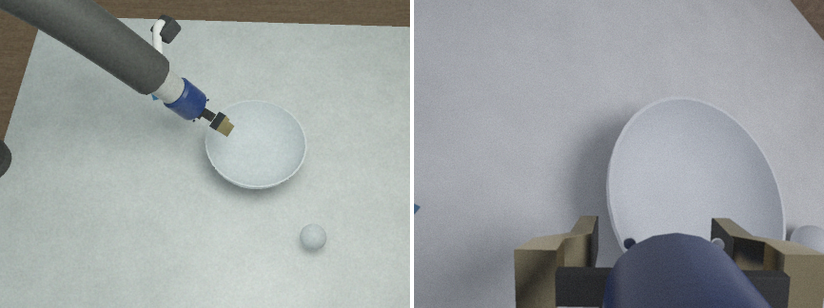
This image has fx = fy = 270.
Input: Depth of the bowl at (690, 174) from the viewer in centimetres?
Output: 28.8 centimetres
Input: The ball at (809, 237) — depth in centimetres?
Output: 29.3 centimetres
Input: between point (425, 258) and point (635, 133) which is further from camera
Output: point (635, 133)
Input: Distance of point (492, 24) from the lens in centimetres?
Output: 25.7 centimetres
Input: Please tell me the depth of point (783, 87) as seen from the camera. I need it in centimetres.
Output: 42.4 centimetres
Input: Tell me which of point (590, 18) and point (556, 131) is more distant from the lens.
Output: point (590, 18)
